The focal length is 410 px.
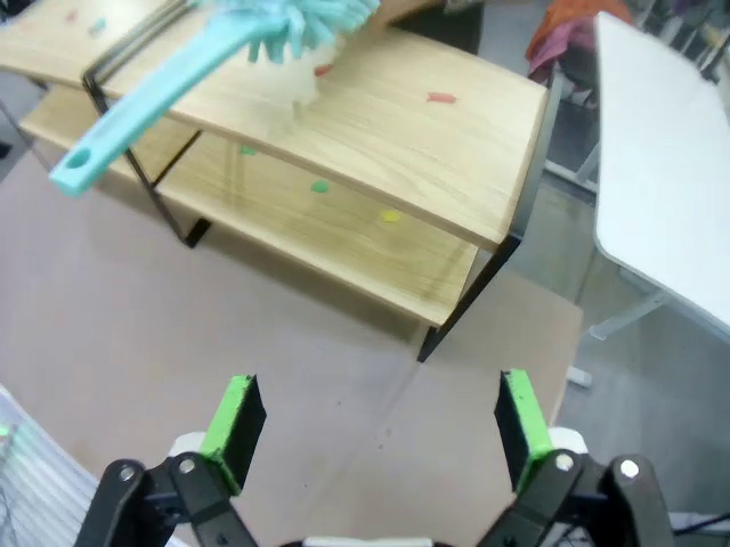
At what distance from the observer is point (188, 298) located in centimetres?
59.3

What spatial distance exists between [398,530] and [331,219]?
1.355 feet

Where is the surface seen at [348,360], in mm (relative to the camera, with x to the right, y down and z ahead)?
(-23, 111, 570)

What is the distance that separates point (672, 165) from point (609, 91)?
272 millimetres

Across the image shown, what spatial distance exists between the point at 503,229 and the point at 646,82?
1213 millimetres

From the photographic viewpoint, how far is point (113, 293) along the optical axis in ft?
1.925

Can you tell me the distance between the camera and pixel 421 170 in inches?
11.32

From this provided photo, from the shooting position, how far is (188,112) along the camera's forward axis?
11.89 inches

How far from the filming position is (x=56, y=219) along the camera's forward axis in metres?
0.634

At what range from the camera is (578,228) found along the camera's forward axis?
1776 mm

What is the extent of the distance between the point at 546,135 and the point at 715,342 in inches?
83.57

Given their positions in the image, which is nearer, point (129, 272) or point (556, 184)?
point (129, 272)

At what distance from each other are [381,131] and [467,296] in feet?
0.512

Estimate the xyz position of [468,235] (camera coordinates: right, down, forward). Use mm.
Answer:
(70, -31, 273)

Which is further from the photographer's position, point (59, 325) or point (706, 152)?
point (706, 152)

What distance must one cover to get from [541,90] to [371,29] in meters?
0.176

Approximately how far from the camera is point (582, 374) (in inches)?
57.71

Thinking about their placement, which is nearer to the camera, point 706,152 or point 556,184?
point 706,152

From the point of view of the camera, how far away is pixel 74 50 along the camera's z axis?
34.1 cm

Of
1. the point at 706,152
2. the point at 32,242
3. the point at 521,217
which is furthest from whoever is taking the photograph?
the point at 706,152

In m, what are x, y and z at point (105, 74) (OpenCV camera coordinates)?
(-0.253, -0.202, 0.309)

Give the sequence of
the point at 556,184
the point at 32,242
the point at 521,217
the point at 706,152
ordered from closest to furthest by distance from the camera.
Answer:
1. the point at 521,217
2. the point at 32,242
3. the point at 706,152
4. the point at 556,184

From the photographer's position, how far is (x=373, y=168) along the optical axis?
285mm
